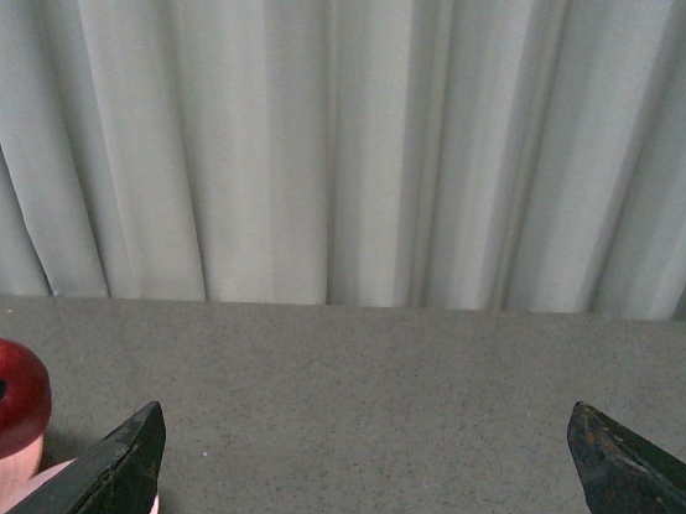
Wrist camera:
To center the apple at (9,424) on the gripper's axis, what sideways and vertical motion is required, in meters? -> Move 0.182 meters left and 0.128 meters down.
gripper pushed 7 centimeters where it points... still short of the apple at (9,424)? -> yes
